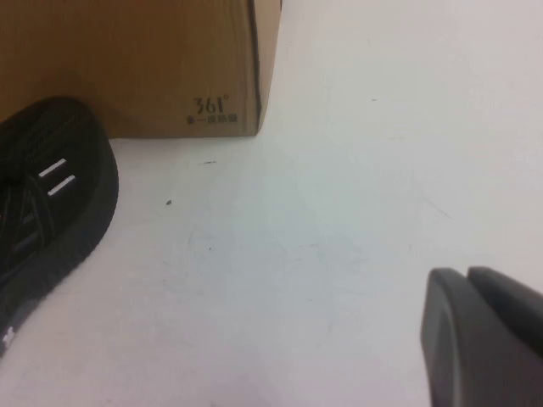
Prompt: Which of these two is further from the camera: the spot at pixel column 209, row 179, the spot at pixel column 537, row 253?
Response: The spot at pixel column 209, row 179

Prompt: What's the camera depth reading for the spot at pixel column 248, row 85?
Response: Approximately 0.258m

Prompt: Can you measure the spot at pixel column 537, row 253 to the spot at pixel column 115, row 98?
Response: Approximately 0.217m

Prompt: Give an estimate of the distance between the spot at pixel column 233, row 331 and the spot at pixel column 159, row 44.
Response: Approximately 0.136m

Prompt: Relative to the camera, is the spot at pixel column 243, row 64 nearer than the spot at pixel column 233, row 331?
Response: Nope

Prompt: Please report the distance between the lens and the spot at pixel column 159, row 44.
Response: Approximately 0.240m

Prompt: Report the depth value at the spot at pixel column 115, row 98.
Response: Approximately 0.271m

